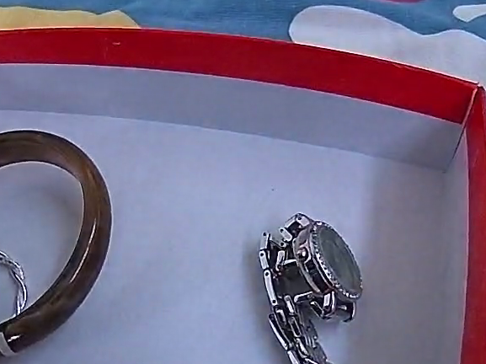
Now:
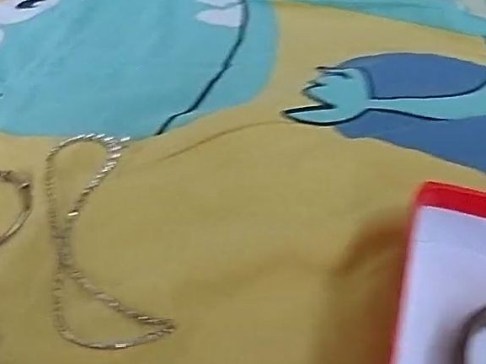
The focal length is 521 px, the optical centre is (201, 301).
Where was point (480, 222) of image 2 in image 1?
out of view
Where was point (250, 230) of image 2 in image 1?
out of view
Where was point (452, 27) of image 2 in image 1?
out of view
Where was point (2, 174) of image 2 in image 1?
out of view
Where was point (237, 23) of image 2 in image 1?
out of view
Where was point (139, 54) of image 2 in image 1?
out of view
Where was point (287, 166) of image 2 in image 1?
out of view
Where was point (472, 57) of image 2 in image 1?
out of view
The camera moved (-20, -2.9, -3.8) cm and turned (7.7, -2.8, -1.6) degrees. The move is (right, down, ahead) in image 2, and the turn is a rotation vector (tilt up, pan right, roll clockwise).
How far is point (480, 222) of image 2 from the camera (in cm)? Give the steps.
In image 1: out of view, so can't triangulate
Estimated depth ≈ 21.8 cm
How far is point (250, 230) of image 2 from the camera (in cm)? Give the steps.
In image 1: out of view, so can't triangulate
Estimated depth ≈ 26.3 cm
